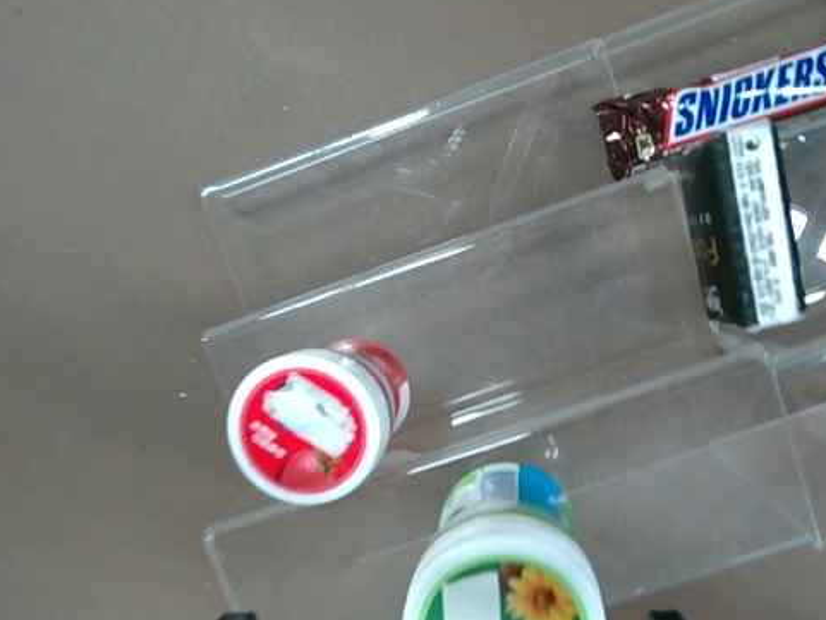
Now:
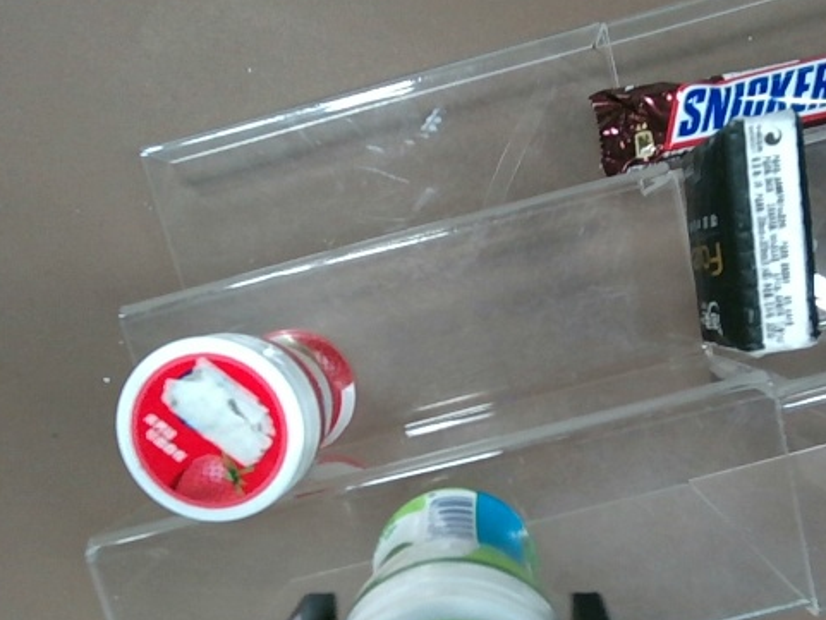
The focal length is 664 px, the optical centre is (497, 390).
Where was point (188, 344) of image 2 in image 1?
[279, 361]
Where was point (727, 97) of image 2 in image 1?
[716, 97]
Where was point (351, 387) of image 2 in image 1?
[405, 384]
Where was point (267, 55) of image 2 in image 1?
[299, 94]
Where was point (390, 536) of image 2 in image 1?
[451, 505]
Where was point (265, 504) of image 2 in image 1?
[352, 487]
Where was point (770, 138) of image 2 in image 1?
[750, 144]
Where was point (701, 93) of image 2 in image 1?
[692, 96]
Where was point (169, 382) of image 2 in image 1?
[267, 393]
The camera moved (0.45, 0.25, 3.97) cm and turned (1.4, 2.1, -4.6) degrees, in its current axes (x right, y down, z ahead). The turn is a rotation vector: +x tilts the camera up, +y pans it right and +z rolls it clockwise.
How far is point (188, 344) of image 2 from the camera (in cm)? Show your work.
Match in image 1: (279, 361)
Lens distortion: small
With the camera's turn undone = (279, 361) rotated by (-1.4, -2.1, 4.6) degrees = (254, 358)
Parallax in x = 254 − 188 = 66 px
Pixels from centre = 254 − 497 = -243 px
Depth = (focal length × move right − pixels from centre × move ahead) ÷ parallax = (664 × 0.45 − (-243) × 3.97) ÷ 66 = (298.8 − (-964.71)) ÷ 66 = 1263.51 ÷ 66 = 19.1 cm
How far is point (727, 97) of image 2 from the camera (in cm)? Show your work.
Match in image 1: (716, 97)
Lens distortion: small
With the camera's turn undone = (716, 97) rotated by (-1.4, -2.1, 4.6) degrees = (709, 137)
Parallax in y = 137 − 97 = 40 px
Pixels from centre = 137 − 390 = -253 px
Depth = (focal length × move down − pixels from centre × move ahead) ÷ parallax = (664 × 0.25 − (-253) × 3.97) ÷ 40 = (166 − (-1004.41)) ÷ 40 = 1170.41 ÷ 40 = 29.3 cm
